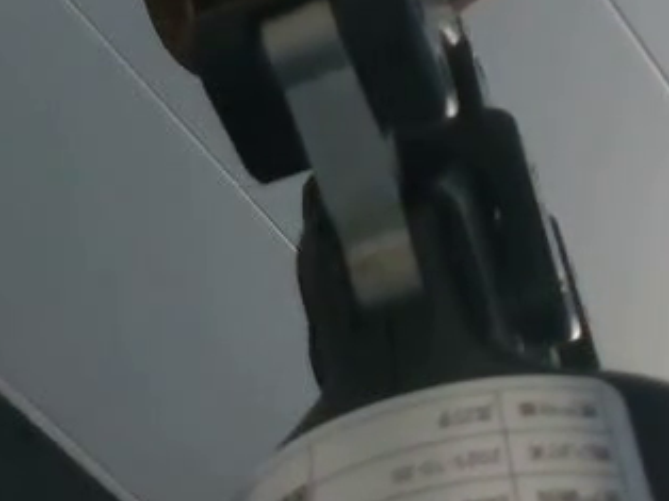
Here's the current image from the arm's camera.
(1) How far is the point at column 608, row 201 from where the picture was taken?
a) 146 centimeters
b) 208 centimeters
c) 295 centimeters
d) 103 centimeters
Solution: d
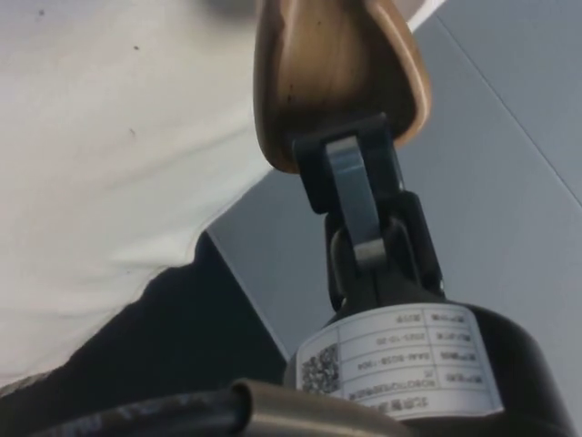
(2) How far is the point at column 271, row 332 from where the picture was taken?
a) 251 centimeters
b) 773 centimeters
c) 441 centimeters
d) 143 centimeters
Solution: d
